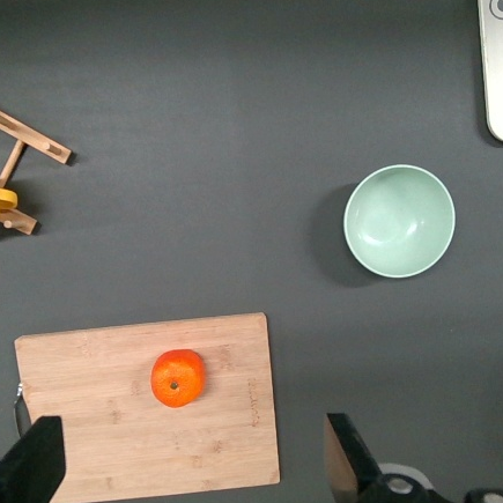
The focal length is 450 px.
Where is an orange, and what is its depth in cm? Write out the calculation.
Location: (179, 377)
Opposite edges: (178, 349), (178, 407)
Span in pixels = 407 - 349 = 58 px
True span ~ 7.1 cm
Depth = focal length * true span / span in pixels = 450 * 7.1 / 58 = 55.1 cm
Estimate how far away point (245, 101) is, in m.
0.570
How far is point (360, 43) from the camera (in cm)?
56.4
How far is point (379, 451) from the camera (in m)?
0.628
